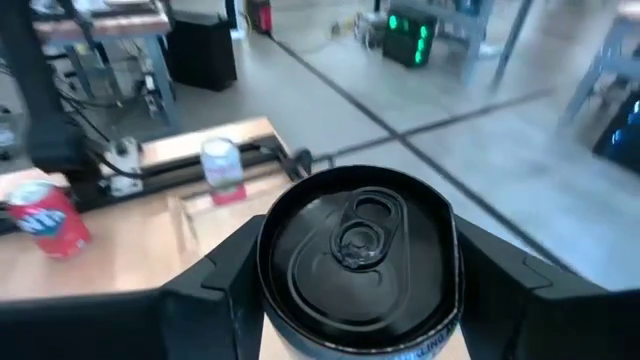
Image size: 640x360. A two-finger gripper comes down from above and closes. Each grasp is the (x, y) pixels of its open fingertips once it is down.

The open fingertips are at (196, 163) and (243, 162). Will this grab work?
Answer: Yes

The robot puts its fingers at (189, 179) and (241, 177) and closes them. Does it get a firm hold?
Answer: No

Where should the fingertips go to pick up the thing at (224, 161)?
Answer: [[196, 165], [244, 155]]

